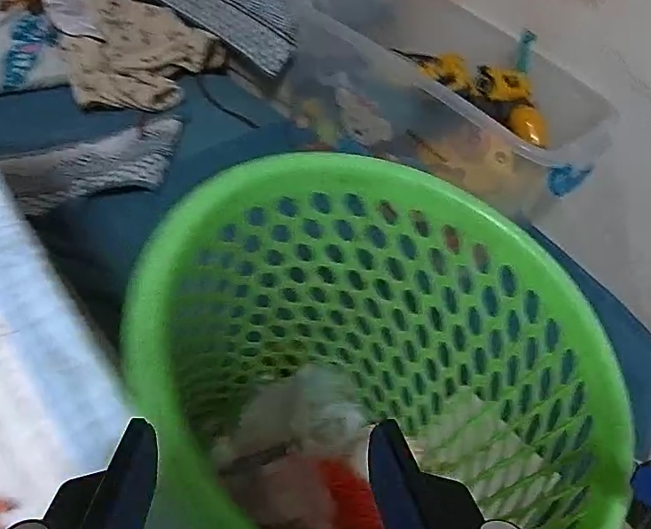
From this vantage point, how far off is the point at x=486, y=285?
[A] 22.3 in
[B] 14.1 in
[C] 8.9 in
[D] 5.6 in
[B]
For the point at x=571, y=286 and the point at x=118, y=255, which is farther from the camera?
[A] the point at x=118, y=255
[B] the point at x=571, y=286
[A]
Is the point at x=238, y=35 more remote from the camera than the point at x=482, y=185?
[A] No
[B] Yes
[B]
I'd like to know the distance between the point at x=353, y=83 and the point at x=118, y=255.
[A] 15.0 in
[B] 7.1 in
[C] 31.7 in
[A]
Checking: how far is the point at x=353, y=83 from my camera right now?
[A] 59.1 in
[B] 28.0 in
[B]
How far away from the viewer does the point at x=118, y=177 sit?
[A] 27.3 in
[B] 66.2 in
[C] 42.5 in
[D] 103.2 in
[A]
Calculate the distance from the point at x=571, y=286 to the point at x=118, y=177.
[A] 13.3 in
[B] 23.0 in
[B]
